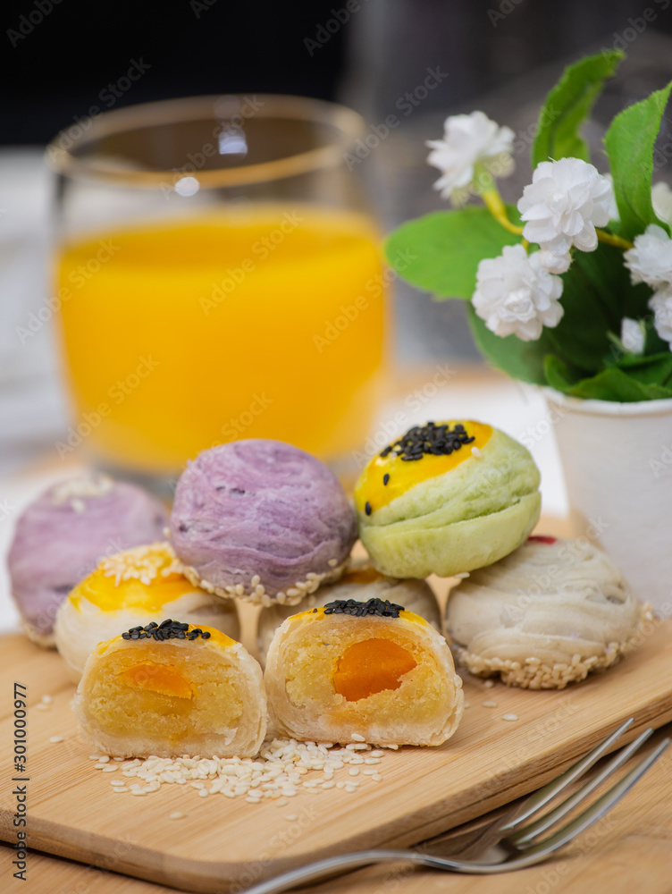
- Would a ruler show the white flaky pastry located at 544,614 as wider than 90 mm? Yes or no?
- No.
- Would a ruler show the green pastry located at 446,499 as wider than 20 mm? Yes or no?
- Yes.
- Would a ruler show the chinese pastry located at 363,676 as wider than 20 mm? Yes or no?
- Yes.
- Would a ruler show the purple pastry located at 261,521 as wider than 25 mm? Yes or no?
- Yes.
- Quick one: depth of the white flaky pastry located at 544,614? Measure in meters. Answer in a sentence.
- In this image, the depth of the white flaky pastry located at 544,614 is roughly 0.359 m.
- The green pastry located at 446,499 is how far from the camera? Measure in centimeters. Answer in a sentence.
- Looking through the camera, the green pastry located at 446,499 is about 36.0 cm away.
